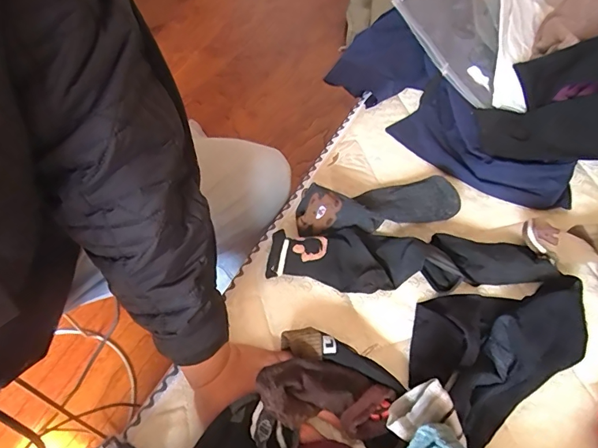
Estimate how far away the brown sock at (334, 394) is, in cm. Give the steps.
Opposite edges: (256, 379), (394, 399)
Actual size ≈ 13.6 cm
Size in pixels = √((394 - 256)² + (399 - 379)²) = 139 px
Focal length ≈ 430 px
Depth = focal length × actual size / size in pixels = 430 × 13.6 / 139 = 42.1 cm
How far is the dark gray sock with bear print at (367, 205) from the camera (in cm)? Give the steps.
Opposite edges: (295, 210), (460, 199)
Actual size ≈ 22.0 cm
Size in pixels = √((460 - 295)² + (210 - 199)²) = 165 px
Depth = focal length × actual size / size in pixels = 430 × 22.0 / 165 = 57.3 cm
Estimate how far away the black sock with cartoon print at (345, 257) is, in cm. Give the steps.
Opposite edges: (272, 243), (422, 269)
Actual size ≈ 19.0 cm
Size in pixels = √((422 - 272)² + (269 - 243)²) = 152 px
Depth = focal length × actual size / size in pixels = 430 × 19.0 / 152 = 53.8 cm
